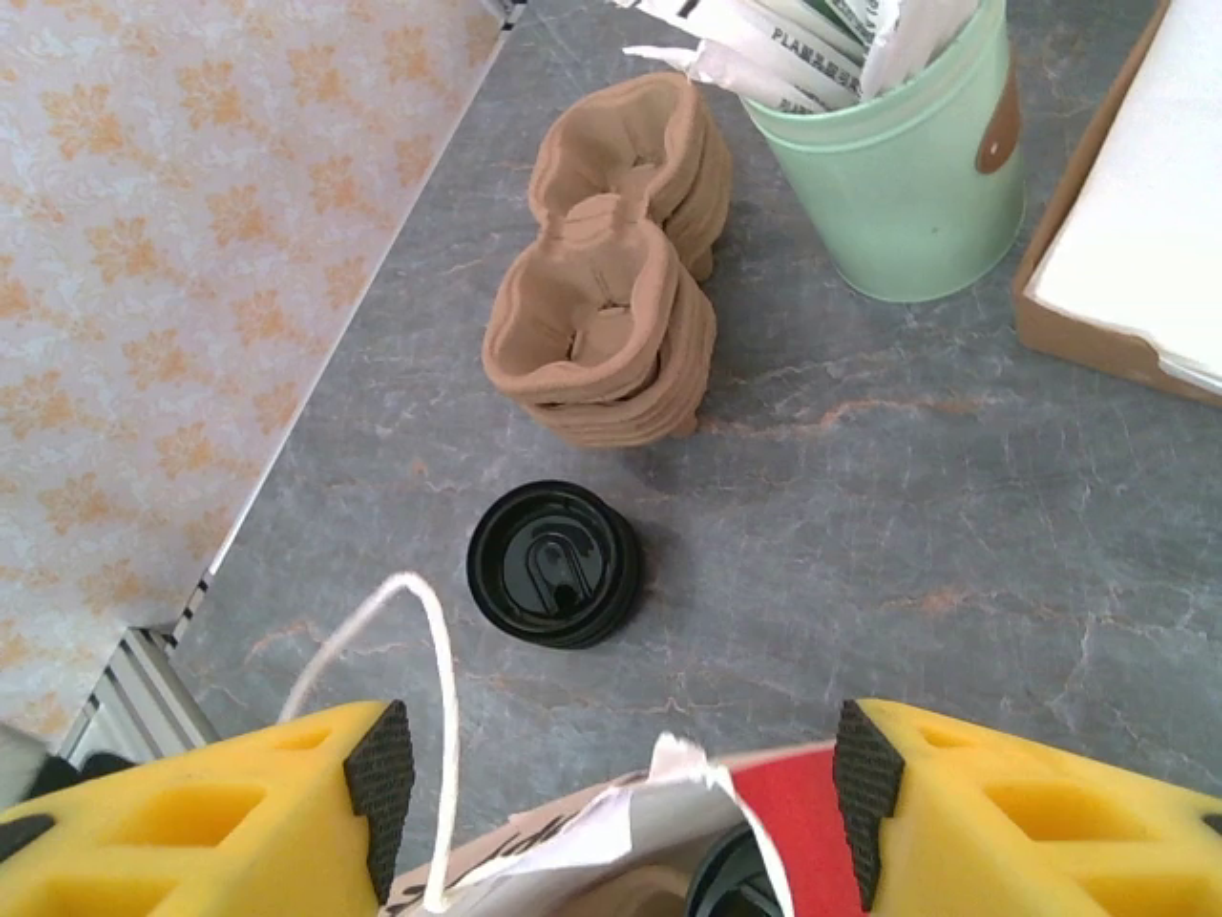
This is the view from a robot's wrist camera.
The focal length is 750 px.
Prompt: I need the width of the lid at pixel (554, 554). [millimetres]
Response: The lid at pixel (554, 554): about 98 mm.

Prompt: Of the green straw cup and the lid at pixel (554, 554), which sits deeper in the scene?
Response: I think the lid.

